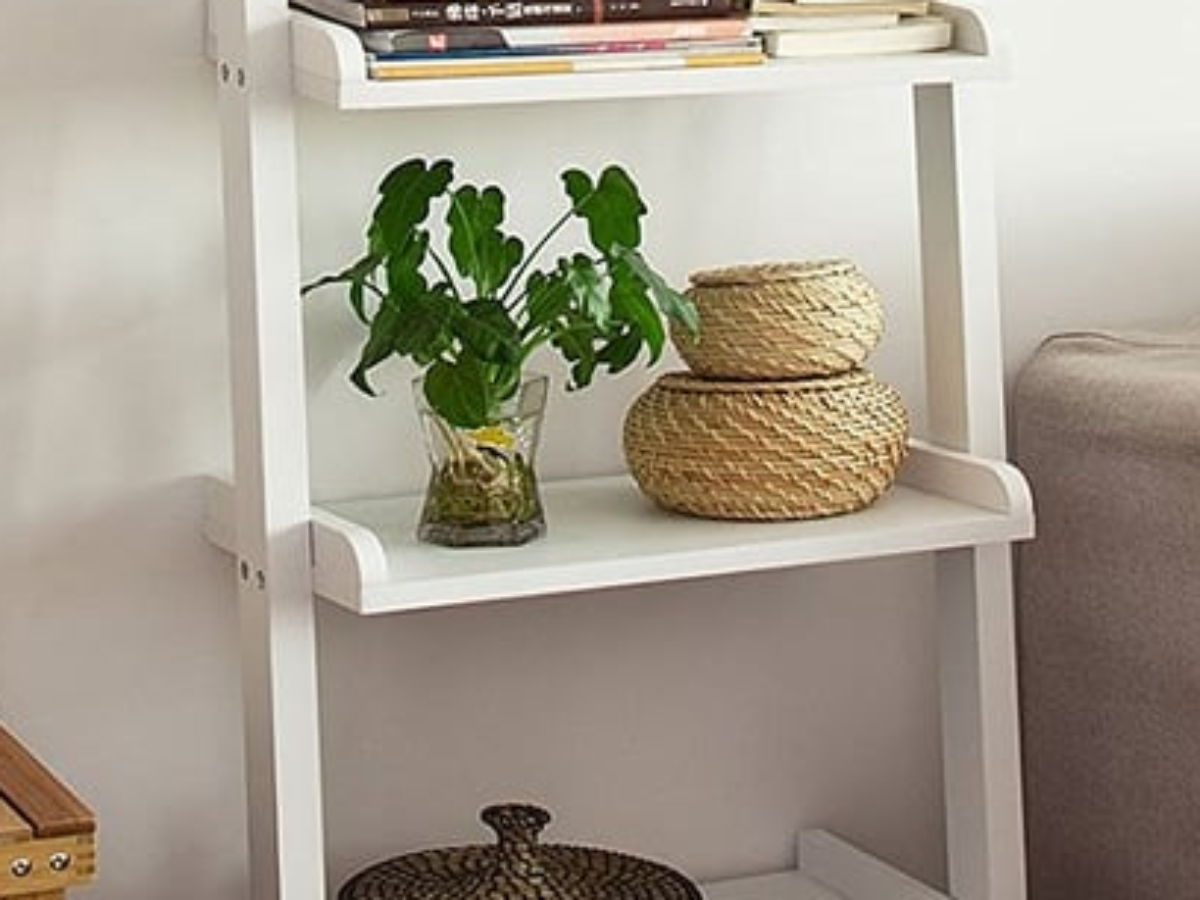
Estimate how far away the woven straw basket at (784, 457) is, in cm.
237.7
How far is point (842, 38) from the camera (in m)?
2.408
